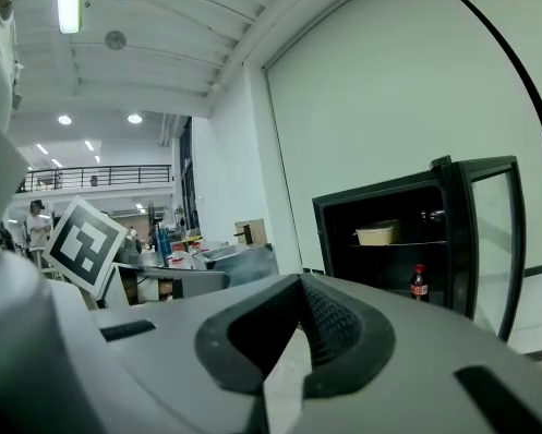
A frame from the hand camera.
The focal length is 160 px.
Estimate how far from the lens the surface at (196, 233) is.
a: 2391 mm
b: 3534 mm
b
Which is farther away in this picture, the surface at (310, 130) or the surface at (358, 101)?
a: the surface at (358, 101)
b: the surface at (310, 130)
b
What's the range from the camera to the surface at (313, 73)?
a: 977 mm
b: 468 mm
a
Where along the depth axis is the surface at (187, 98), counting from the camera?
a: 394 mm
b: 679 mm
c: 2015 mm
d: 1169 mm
c
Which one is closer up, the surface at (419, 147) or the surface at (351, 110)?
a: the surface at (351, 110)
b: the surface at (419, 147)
b
